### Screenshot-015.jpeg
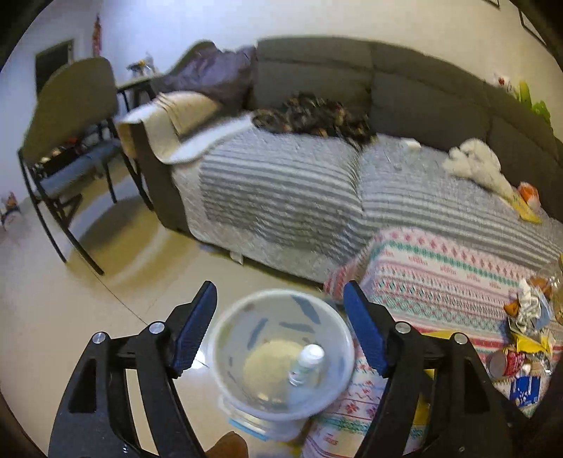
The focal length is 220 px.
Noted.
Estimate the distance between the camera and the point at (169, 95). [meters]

0.556 metres

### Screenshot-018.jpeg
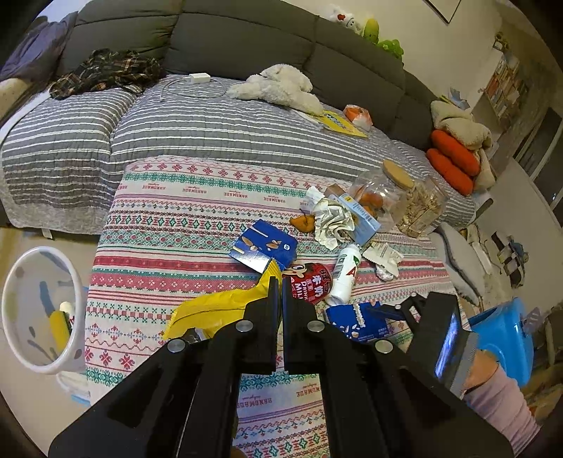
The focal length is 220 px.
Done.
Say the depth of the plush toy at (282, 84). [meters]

0.515 metres

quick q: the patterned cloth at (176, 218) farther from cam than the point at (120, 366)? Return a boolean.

True

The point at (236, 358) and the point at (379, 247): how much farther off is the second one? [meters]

0.328 metres

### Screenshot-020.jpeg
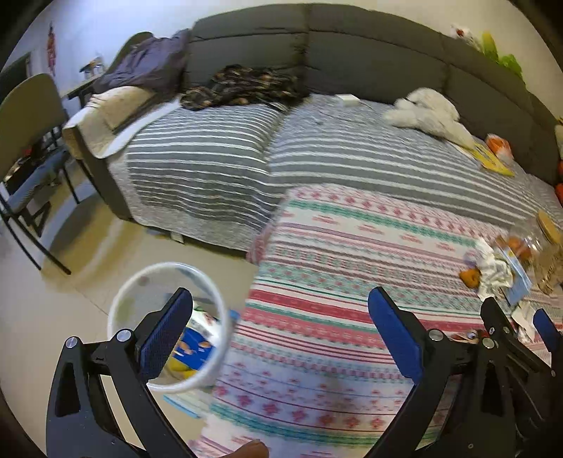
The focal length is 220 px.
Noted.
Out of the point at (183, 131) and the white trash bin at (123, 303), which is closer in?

The white trash bin at (123, 303)

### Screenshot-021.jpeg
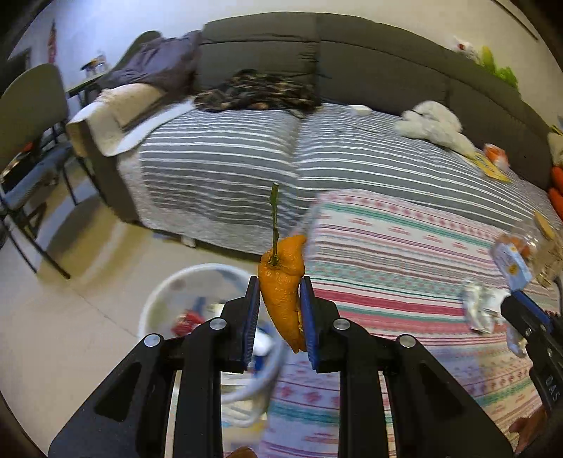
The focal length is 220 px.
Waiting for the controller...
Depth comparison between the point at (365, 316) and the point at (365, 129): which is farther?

The point at (365, 129)

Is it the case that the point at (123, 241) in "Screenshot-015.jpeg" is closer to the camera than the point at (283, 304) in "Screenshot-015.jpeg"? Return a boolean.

False

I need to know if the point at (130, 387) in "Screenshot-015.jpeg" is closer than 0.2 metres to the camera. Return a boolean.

False

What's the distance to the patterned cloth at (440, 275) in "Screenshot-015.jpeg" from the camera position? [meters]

0.305 metres

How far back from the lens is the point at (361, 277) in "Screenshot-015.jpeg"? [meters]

0.446 metres

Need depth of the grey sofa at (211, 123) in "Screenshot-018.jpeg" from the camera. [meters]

0.393 metres

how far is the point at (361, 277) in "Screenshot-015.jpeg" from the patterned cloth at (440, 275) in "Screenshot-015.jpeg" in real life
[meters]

0.176 metres

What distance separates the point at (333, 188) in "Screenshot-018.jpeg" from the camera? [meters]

0.384 metres

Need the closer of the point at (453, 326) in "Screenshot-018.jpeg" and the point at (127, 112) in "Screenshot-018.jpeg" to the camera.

The point at (453, 326) in "Screenshot-018.jpeg"

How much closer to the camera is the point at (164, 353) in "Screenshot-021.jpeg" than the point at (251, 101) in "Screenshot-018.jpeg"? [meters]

0.483 metres

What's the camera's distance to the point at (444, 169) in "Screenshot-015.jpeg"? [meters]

0.511 metres

